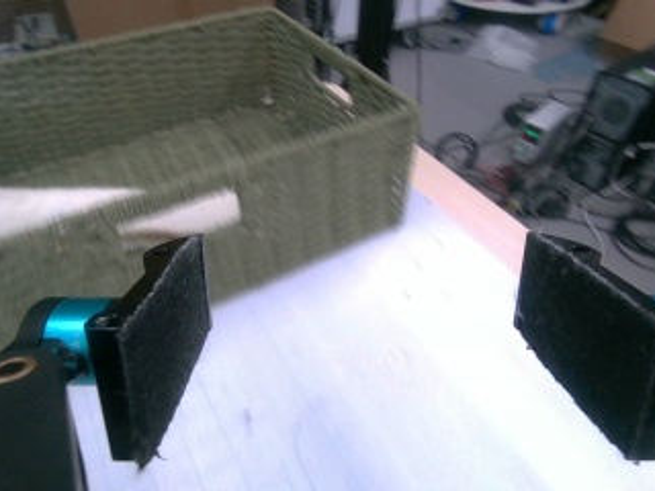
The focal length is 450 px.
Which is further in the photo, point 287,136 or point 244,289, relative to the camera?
point 287,136

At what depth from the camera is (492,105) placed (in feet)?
6.138

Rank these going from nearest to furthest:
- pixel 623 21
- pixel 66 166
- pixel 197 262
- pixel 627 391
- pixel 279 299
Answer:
pixel 627 391, pixel 197 262, pixel 279 299, pixel 66 166, pixel 623 21

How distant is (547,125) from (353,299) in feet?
4.502

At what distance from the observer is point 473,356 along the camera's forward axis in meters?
0.323

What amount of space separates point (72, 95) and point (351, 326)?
1.159 feet

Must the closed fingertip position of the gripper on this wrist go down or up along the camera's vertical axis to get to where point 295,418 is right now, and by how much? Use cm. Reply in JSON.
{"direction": "down", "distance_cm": 10.4}

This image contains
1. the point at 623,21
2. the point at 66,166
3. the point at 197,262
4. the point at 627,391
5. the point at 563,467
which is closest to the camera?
the point at 627,391

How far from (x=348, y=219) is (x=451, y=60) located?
2.082 m

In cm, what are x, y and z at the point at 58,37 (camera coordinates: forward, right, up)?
(174.1, -108.1, 83.4)

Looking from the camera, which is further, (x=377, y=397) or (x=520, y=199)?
(x=520, y=199)

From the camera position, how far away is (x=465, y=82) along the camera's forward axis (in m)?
2.015

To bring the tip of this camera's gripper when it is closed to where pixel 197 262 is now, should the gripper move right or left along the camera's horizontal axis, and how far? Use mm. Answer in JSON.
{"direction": "left", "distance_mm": 34}

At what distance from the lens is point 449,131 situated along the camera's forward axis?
5.683ft

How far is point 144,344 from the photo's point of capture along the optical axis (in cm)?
7.1

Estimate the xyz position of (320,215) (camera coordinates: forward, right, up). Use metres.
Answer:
(0.351, -0.006, 0.023)

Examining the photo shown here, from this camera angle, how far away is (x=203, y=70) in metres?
0.484

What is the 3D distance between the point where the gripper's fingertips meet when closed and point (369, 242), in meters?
0.290

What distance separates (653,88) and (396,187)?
1.245 metres

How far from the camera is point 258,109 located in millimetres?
544

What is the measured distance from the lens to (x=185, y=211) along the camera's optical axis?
354 mm

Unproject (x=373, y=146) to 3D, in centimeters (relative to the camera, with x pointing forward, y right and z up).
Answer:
(33.3, 3.4, 7.4)

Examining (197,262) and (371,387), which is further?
(371,387)

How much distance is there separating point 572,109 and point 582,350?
1.722 m

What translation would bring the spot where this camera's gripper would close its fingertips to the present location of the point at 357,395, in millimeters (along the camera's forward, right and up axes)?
(188, 14, -93)

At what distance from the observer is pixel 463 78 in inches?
80.13

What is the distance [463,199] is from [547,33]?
2425 millimetres
